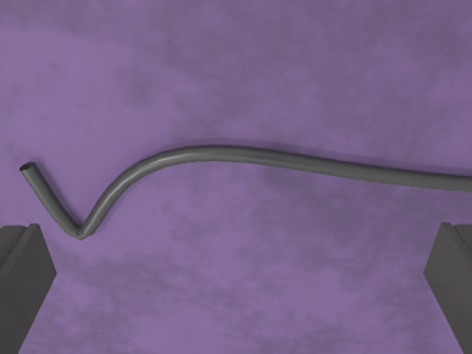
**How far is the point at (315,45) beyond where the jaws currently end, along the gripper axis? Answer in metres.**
0.079

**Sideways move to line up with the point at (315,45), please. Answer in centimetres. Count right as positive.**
2.6

